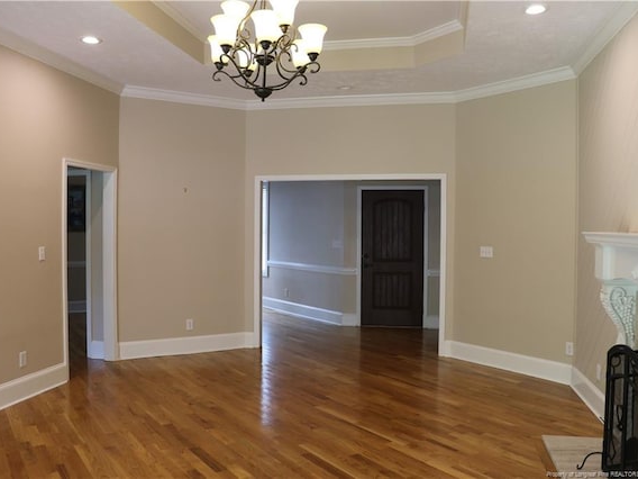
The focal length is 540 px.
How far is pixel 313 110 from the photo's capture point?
5.91m

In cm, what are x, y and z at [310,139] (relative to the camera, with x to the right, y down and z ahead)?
(-9, -110, 593)

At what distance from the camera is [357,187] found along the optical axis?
25.3ft

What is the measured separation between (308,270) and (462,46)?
463 centimetres

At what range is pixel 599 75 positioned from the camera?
13.5ft

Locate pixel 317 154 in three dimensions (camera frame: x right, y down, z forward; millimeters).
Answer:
(-20, -937, 5931)

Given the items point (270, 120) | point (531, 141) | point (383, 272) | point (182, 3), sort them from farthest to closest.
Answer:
point (383, 272) → point (270, 120) → point (531, 141) → point (182, 3)

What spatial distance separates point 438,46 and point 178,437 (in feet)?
12.1

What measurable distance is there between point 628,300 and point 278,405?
8.27ft

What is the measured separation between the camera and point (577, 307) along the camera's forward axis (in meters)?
4.72

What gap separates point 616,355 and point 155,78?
436 centimetres

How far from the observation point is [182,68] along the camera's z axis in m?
4.75

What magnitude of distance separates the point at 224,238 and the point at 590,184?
365 centimetres

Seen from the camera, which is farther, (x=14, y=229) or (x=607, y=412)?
(x=14, y=229)

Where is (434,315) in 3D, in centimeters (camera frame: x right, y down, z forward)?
(161, 106, 756)

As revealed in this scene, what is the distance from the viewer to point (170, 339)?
571 centimetres

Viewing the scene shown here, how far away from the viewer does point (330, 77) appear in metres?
5.02

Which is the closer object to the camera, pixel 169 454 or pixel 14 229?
pixel 169 454

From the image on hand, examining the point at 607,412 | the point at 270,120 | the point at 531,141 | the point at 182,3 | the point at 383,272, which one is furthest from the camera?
the point at 383,272

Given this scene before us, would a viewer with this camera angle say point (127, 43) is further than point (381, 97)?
No

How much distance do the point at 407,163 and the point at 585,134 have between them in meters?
1.79

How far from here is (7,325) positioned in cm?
402

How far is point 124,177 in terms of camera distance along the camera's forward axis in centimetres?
544
